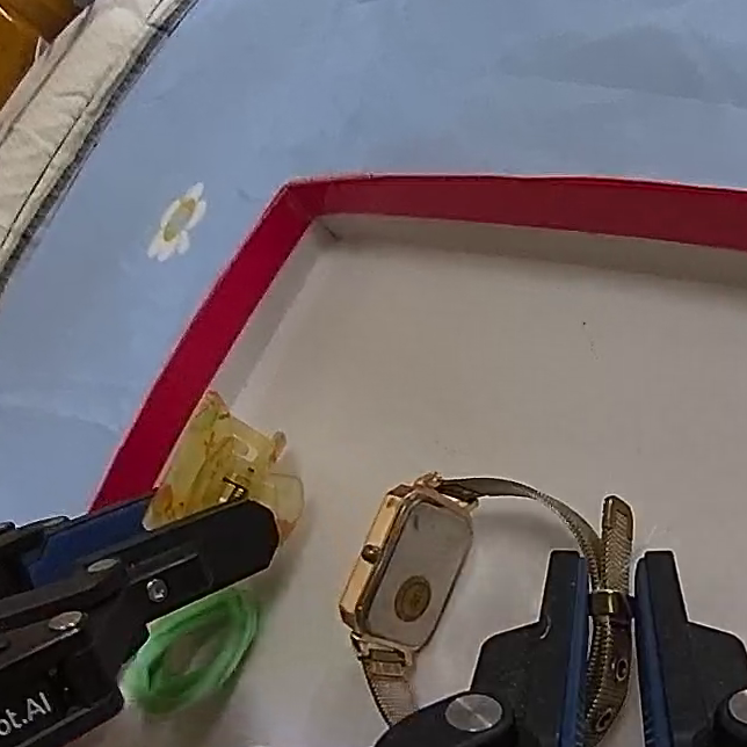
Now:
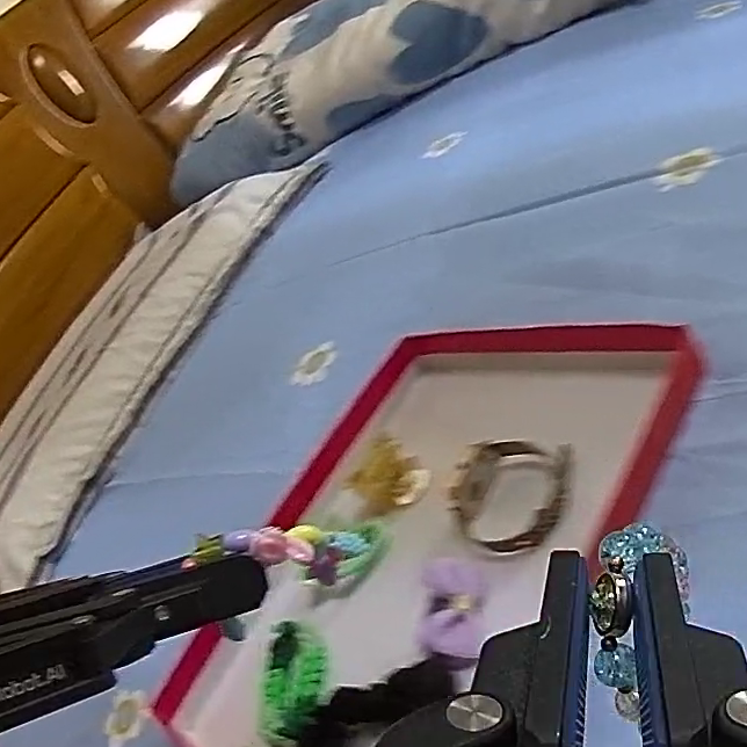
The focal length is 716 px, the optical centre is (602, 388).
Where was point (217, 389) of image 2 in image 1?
[72, 260]
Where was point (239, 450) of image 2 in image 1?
[78, 372]
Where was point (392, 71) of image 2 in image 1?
out of view
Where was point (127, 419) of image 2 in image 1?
out of view
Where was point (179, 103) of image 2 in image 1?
out of view
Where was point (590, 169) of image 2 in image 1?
out of view
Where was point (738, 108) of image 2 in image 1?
out of view
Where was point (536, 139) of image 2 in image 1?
out of view
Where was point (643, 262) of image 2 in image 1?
out of view
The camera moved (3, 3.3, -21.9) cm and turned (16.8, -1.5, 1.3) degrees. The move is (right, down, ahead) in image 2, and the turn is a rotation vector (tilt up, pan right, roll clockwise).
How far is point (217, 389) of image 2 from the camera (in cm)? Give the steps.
Match in image 1: (72, 260)
Lens distortion: too large to triangulate
Estimated depth ≈ 58.8 cm
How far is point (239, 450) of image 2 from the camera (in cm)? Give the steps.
Match in image 1: (78, 372)
Lens distortion: too large to triangulate
Estimated depth ≈ 49.8 cm
